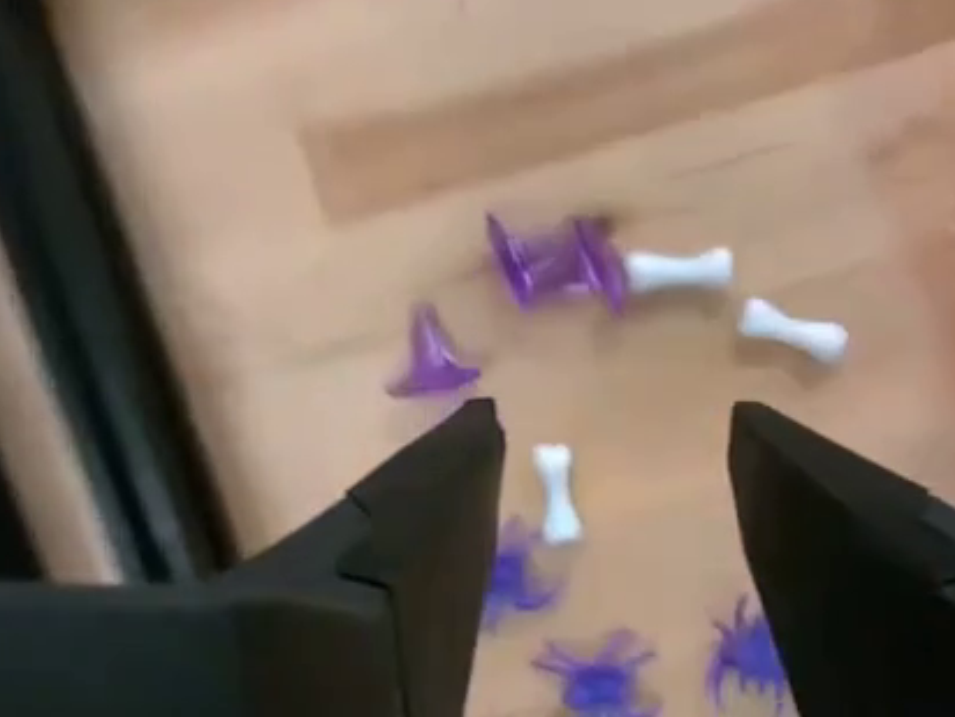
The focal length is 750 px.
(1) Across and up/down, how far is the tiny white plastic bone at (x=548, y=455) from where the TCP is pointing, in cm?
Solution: left by 1.2, down by 4.2
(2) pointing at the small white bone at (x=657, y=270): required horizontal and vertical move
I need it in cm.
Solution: right by 1.4, up by 0.3
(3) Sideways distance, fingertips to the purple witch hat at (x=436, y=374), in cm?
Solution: left by 4.0
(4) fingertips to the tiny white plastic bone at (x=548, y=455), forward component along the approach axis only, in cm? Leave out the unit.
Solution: 6.6
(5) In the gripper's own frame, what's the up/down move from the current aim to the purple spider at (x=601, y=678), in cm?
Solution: down by 10.0
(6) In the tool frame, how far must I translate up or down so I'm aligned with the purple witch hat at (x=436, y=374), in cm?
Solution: down by 2.3
